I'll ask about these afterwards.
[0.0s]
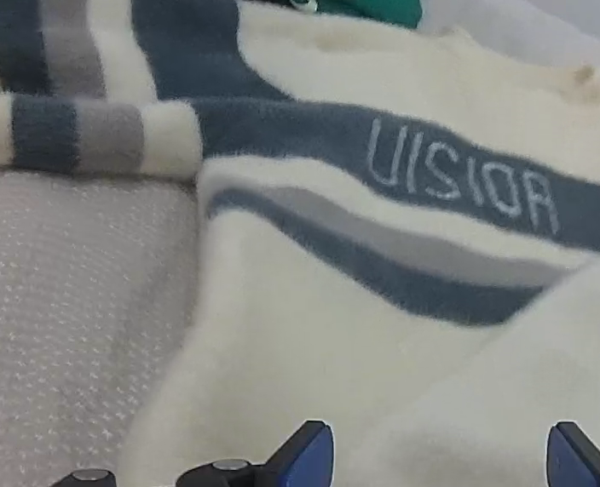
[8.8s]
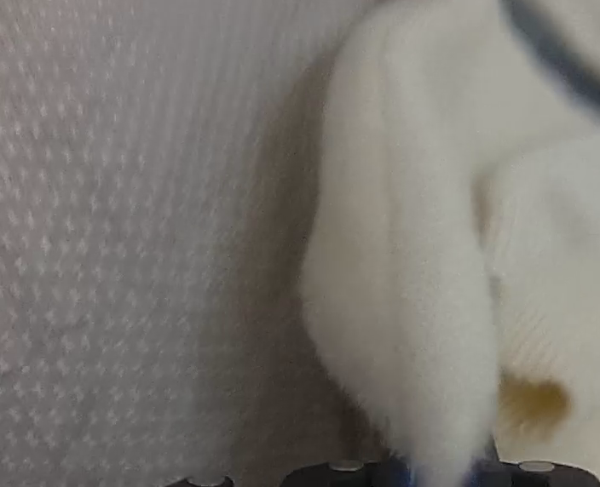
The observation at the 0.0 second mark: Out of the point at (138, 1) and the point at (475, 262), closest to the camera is the point at (475, 262).
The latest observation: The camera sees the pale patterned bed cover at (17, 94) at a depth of 164 millimeters.
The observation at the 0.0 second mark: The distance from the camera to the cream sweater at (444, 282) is 320 millimeters.
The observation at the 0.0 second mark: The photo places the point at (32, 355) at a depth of 254 millimeters.
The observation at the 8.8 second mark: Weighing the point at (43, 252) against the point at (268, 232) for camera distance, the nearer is the point at (43, 252).
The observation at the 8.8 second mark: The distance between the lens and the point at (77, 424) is 155 millimeters.
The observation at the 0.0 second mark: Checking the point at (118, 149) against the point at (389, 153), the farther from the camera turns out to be the point at (389, 153).
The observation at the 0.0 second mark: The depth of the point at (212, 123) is 364 millimeters.
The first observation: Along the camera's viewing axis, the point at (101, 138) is 337 millimeters out.
